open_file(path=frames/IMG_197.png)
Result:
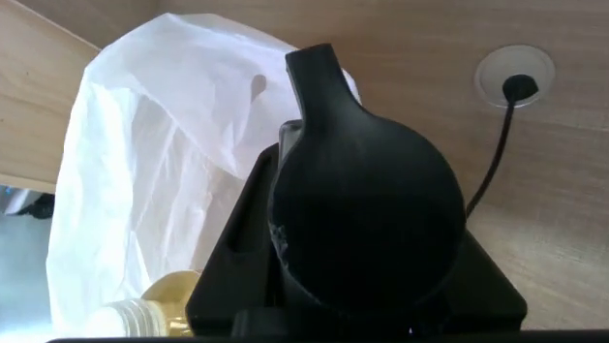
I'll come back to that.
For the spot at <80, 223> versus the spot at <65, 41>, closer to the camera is the spot at <80, 223>.
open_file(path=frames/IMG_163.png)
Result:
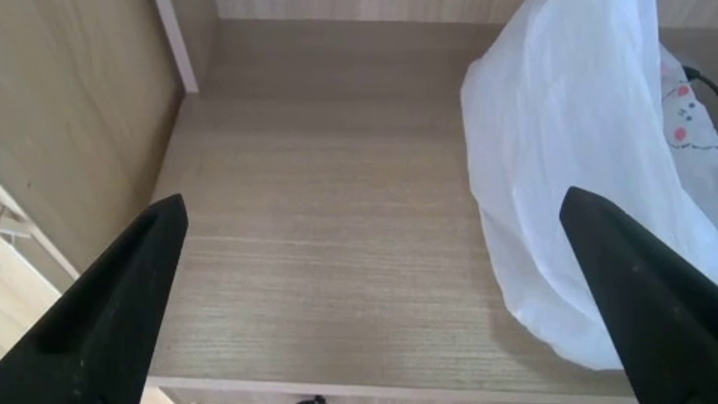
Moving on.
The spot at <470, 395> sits 0.369 metres from the camera.
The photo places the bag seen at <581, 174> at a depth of 0.348 metres.
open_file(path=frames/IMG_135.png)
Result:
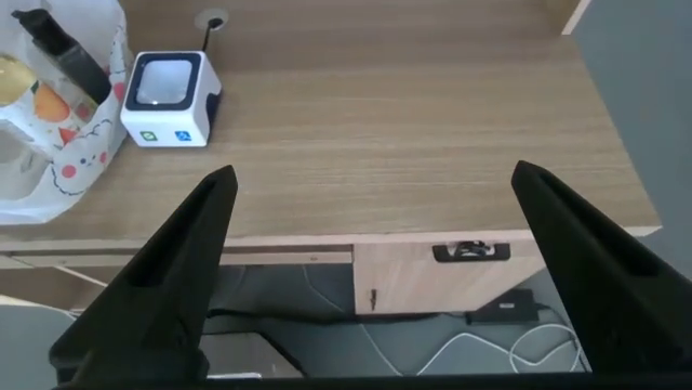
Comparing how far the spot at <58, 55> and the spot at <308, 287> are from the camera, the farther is the spot at <308, 287>.
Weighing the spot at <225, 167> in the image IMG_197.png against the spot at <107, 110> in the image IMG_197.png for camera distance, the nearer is the spot at <107, 110> in the image IMG_197.png.
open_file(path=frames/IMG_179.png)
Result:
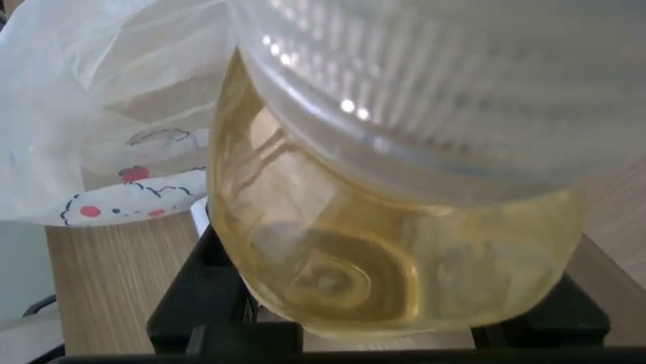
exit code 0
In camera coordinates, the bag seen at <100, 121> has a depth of 0.344 metres.
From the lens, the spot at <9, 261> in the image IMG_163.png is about 0.344 metres away.
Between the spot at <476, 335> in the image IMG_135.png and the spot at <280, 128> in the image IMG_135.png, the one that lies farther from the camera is the spot at <476, 335> in the image IMG_135.png.
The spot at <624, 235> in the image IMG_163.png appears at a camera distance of 0.108 metres.
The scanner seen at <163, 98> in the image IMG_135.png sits 0.413 metres from the camera.
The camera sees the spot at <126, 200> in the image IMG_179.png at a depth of 0.277 metres.
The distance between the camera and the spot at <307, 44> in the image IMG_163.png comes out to 0.606 metres.
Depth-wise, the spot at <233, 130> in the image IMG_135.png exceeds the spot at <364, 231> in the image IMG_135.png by 0.064 metres.
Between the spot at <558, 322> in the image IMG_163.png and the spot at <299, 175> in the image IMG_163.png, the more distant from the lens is the spot at <299, 175> in the image IMG_163.png.
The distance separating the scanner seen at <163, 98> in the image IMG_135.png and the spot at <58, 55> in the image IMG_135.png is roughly 0.143 metres.
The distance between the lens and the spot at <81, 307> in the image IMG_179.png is 0.258 metres.
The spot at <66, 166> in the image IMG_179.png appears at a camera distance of 0.309 metres.
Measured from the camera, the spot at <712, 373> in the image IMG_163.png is 0.079 metres away.
